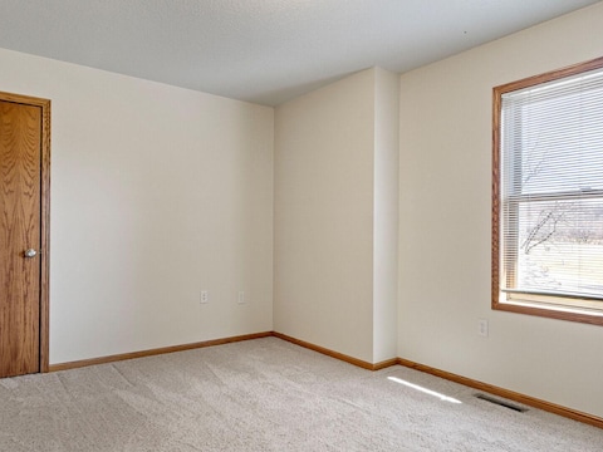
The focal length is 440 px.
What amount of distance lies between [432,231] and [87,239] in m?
2.76

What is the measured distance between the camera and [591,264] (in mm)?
2620

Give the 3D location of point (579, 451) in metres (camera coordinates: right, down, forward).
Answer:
(1.40, 1.13, 2.21)

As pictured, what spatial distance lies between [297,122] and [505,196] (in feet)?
7.02

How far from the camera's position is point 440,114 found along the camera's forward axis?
3.37 m

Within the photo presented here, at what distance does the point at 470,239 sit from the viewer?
3.16 m

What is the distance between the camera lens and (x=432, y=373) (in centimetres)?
337

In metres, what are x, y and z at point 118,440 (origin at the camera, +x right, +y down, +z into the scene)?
(-0.95, 1.12, 2.28)

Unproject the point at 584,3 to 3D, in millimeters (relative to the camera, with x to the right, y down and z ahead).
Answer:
(1605, -1264, 2493)

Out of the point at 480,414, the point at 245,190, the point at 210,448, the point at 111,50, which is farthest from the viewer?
the point at 245,190

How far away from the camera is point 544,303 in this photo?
282 centimetres

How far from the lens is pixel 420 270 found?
350 cm

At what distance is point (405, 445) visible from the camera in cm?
226

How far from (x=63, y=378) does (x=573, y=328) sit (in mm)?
3444

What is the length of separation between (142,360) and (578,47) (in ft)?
12.6

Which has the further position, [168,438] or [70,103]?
[70,103]

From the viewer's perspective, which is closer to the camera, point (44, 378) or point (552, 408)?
point (552, 408)

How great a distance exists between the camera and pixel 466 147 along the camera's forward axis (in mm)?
3179

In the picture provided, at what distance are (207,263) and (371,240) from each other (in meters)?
1.64

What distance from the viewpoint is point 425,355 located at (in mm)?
3446

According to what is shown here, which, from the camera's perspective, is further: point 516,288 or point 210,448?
point 516,288

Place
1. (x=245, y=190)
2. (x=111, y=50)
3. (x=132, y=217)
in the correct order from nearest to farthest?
(x=111, y=50), (x=132, y=217), (x=245, y=190)

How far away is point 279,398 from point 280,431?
0.47m
